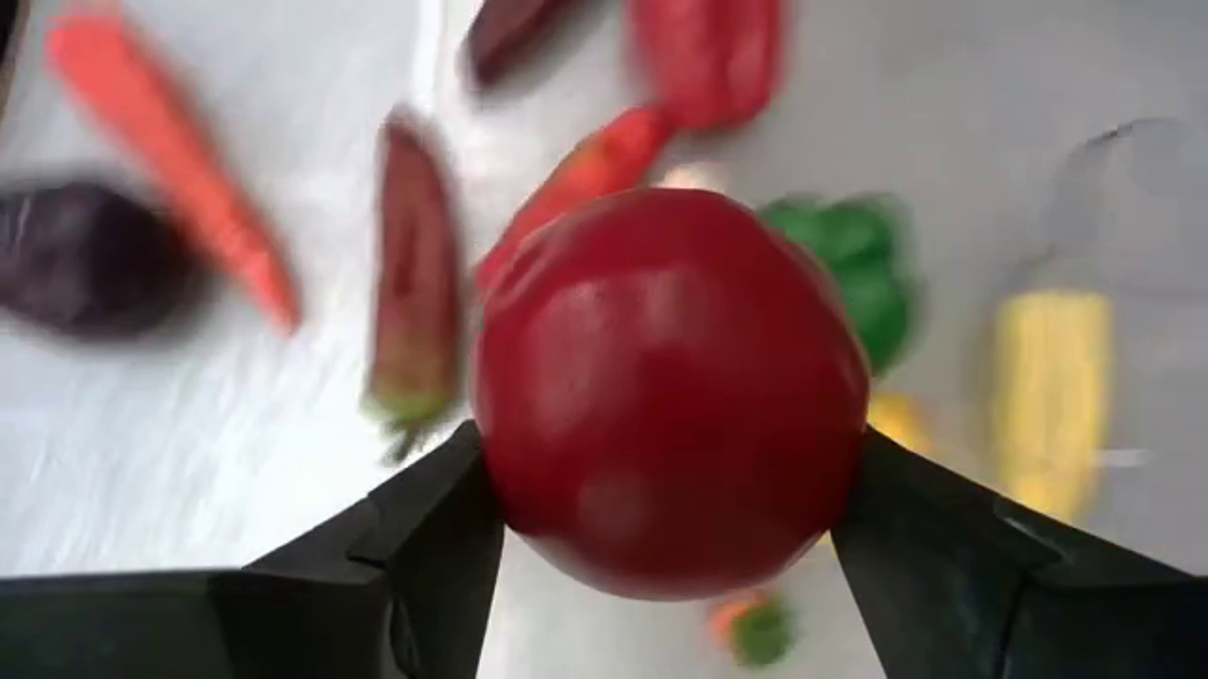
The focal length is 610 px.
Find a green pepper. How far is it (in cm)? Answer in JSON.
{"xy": [850, 229], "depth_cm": 21.4}
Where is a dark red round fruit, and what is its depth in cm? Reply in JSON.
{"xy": [672, 368], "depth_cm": 6.9}
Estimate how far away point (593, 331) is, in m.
0.07
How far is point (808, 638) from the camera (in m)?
0.27
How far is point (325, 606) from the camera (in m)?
0.05
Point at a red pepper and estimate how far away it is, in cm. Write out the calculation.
Pixel: (706, 40)
Edge pixels: (644, 65), (780, 65)
Span in the image = 780 - 644 = 136 px
True span: about 6.1 cm
Distance from the camera = focal length * true span / span in the image = 610 * 6.1 / 136 = 27.4 cm
